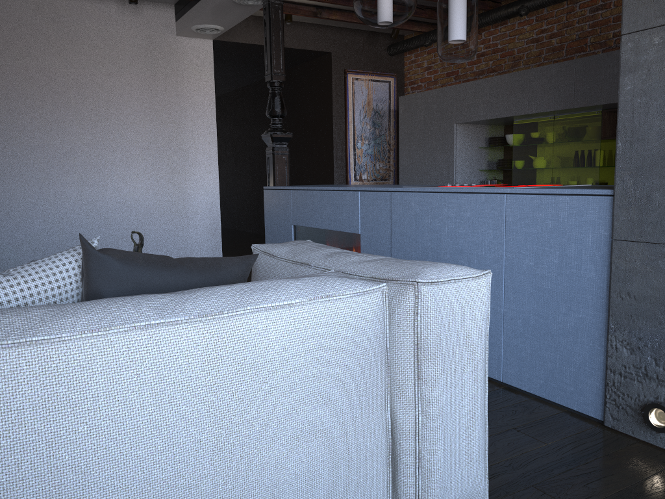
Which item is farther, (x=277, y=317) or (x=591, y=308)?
(x=591, y=308)

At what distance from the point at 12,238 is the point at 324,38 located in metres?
4.12

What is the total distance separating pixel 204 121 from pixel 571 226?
4.99 m

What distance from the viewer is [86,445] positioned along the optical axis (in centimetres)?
102

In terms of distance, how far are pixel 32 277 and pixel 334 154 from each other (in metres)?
6.09

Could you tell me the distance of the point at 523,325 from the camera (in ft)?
7.71

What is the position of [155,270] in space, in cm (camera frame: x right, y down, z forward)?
(-42, 4, 138)

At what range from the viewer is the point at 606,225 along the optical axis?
199cm

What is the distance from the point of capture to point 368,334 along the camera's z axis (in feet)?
4.40

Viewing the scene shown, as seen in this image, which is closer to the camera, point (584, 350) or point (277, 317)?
point (277, 317)

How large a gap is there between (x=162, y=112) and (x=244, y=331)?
17.8 feet

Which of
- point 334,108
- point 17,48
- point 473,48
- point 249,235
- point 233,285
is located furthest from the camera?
point 249,235

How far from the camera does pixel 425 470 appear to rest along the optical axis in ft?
4.80

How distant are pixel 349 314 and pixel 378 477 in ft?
1.36

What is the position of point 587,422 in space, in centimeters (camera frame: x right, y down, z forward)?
(93, 62, 209)

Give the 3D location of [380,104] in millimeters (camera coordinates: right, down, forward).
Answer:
(623, -1910, 7421)

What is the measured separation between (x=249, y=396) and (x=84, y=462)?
319 mm

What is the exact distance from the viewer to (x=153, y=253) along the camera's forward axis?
244 inches

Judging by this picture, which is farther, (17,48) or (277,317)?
(17,48)

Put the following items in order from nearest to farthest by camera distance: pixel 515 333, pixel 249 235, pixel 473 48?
pixel 515 333 → pixel 473 48 → pixel 249 235

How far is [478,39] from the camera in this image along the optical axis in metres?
6.44

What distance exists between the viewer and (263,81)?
28.9 ft

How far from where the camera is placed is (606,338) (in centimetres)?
203
